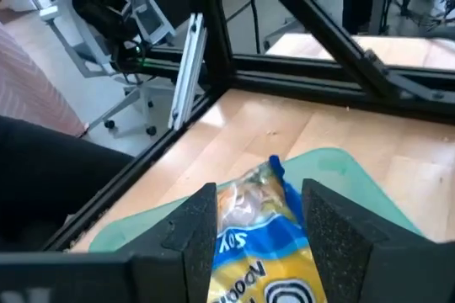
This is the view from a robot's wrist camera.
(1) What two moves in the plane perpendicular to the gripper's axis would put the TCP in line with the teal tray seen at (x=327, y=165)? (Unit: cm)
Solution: 8.7 to the right, 5.4 down
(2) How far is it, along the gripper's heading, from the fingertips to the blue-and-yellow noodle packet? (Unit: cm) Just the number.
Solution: 5.9
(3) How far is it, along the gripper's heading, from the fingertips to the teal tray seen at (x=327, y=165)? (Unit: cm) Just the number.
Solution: 15.8
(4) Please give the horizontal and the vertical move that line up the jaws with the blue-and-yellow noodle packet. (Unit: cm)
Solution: 1.3 to the right, 9.0 down
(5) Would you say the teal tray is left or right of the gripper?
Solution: right
